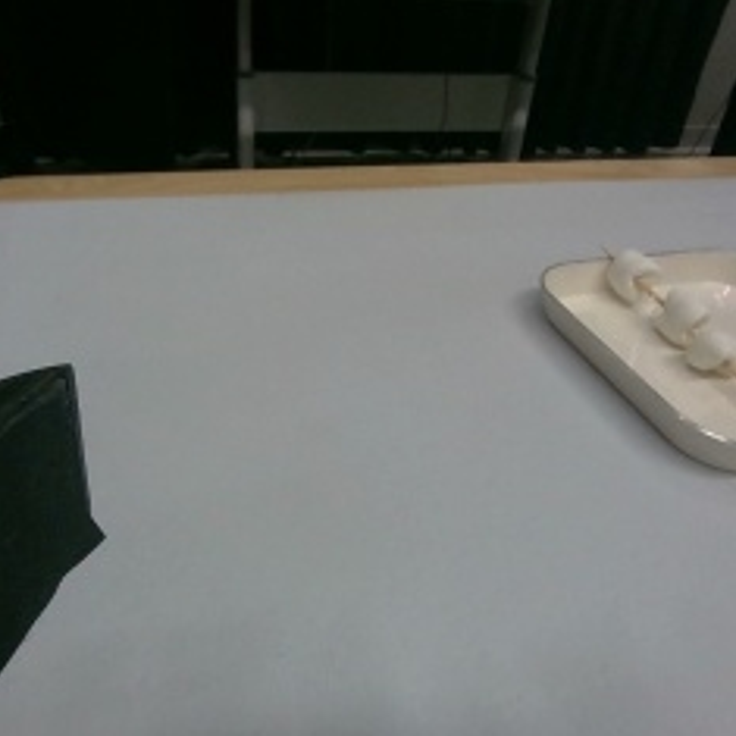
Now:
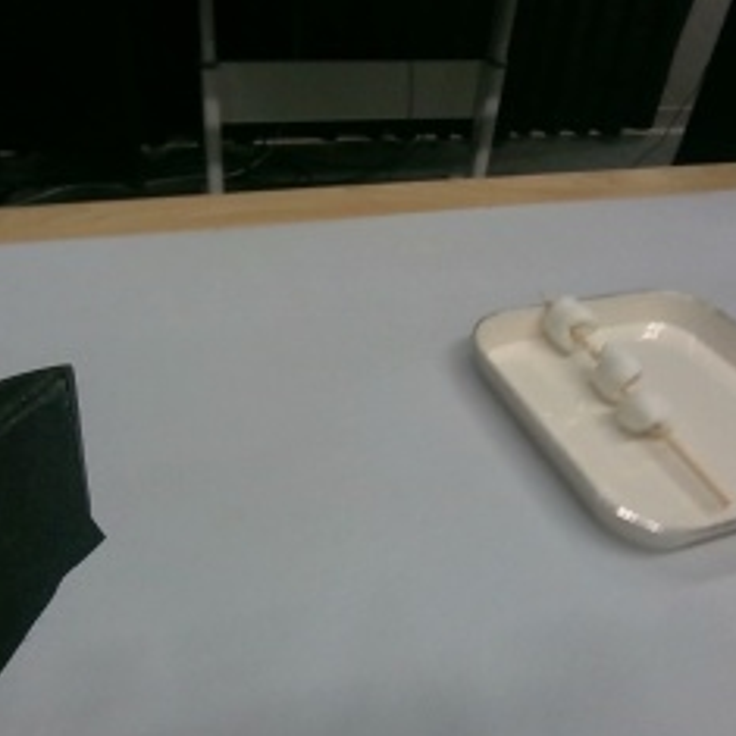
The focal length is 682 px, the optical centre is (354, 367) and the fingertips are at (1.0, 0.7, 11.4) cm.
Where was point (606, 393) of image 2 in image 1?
[672, 337]
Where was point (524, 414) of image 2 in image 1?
[599, 348]
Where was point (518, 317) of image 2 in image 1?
[582, 270]
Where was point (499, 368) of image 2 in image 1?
[570, 311]
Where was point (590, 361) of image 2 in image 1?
[655, 308]
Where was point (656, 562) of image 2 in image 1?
[735, 481]
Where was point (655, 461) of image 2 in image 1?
[725, 397]
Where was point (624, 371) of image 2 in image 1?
[692, 313]
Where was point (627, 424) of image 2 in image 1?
[696, 363]
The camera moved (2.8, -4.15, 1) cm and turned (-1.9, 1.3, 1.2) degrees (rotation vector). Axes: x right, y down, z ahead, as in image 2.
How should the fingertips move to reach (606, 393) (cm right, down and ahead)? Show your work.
In image 1: (672, 337)
Lens distortion: small
With the camera's turn undone = (672, 337) rotated by (1.9, -1.3, -1.2) degrees = (653, 308)
Parallax in y = 308 - 393 = -85 px
Pixels from centre = 308 - 367 = -59 px
Depth = (focal length * move down - pixels from centre * move ahead) / parallax = (682 * (-4.15) - (-59) * 1) / (-85) = (-2830.3 - (-59)) / (-85) = -2771.3 / (-85) = 32.6 cm
Right of the camera = (x - centre x) * depth / focal length = (606 - 354) * 32.6 / 682 = 12.0 cm
Down from the camera = (y - centre y) * depth / focal length = (393 - 367) * 32.6 / 682 = 1.2 cm
Offset = (right, down, depth) - fingertips = (12.0, 1.2, 32.6) - (1.0, 0.7, 11.4) = (11.0, 0.5, 21.2) cm
Between the fingers? no
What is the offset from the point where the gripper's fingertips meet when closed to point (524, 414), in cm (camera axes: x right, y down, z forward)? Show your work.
In image 1: (599, 348)
Lens distortion: small
With the camera's turn undone = (599, 348) rotated by (1.9, -1.3, -1.2) degrees = (581, 321)
Parallax in y = 321 - 414 = -93 px
Pixels from centre = 321 - 367 = -46 px
Depth = (focal length * move down - pixels from centre * move ahead) / parallax = (682 * (-4.15) - (-46) * 1) / (-93) = (-2830.3 - (-46)) / (-93) = -2784.3 / (-93) = 29.9 cm
Right of the camera = (x - centre x) * depth / focal length = (524 - 354) * 29.9 / 682 = 7.5 cm
Down from the camera = (y - centre y) * depth / focal length = (414 - 367) * 29.9 / 682 = 2.1 cm
Offset = (right, down, depth) - fingertips = (7.5, 2.1, 29.9) - (1.0, 0.7, 11.4) = (6.5, 1.4, 18.5) cm
Between the fingers? no
